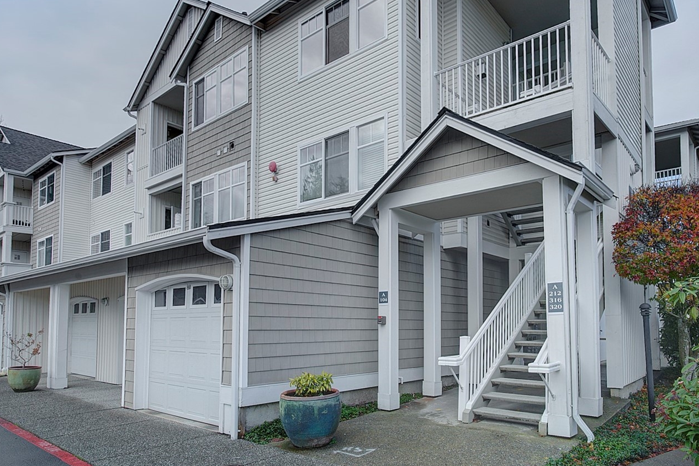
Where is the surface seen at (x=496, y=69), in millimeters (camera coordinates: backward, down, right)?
(-12391, -3845, 3462)

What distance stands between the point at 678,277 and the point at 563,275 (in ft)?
7.90

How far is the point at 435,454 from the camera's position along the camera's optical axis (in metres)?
6.58

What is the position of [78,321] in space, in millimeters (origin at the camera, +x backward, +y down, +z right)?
(-16745, 2652, -8153)

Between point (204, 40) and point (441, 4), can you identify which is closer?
point (441, 4)

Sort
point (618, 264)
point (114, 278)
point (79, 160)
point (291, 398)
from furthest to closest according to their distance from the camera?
point (79, 160)
point (114, 278)
point (618, 264)
point (291, 398)

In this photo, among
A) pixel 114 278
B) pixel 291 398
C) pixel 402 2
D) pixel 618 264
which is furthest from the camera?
pixel 114 278

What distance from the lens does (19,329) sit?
17094 mm

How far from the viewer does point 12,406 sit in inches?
460

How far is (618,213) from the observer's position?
9245mm

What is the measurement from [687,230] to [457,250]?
4.55 m

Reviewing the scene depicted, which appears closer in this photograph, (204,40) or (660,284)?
(660,284)

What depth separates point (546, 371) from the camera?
268 inches

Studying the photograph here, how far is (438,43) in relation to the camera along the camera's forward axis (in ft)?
36.9

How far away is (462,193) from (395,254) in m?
1.79

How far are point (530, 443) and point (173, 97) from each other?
52.1ft

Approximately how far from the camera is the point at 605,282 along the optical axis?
9.03 meters

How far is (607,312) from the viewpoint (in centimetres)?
897

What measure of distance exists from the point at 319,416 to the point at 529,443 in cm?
267

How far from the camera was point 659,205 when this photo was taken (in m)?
8.52

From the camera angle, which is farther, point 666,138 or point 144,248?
point 666,138

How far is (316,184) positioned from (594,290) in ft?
21.5

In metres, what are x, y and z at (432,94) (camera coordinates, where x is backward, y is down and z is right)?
(-10.35, -2.72, 1.62)
